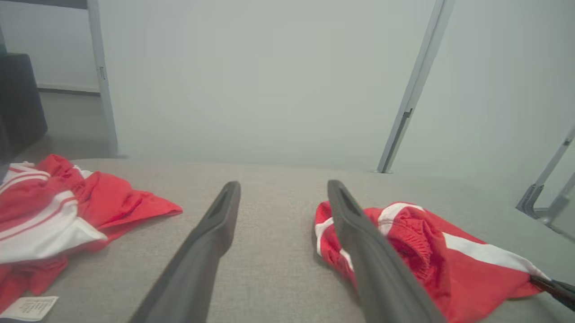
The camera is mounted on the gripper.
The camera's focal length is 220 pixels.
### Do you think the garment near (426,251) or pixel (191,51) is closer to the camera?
The garment near (426,251) is closer.

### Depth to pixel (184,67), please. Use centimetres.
About 63.0 centimetres from the camera.

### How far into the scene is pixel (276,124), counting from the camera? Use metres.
Looks like 0.754 metres.

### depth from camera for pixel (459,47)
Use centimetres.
Pixel (459,47) sits about 71.6 centimetres away.

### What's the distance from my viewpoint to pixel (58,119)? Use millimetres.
Maybe 1577 millimetres.

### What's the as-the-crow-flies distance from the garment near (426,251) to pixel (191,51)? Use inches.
They're about 27.8 inches apart.

